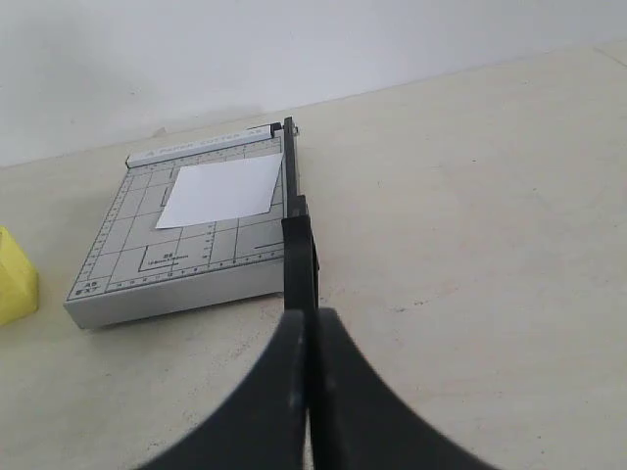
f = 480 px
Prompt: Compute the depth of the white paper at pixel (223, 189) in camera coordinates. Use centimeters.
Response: 44.8

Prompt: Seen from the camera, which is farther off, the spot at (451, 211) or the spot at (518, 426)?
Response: spot at (451, 211)

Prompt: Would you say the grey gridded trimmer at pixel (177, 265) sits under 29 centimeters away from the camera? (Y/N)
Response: N

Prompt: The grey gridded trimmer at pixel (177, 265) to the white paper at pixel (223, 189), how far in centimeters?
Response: 10.1

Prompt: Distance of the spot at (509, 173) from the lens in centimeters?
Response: 44.0

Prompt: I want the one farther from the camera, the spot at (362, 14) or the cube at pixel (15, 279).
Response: spot at (362, 14)

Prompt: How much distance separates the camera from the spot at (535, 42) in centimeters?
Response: 62.2

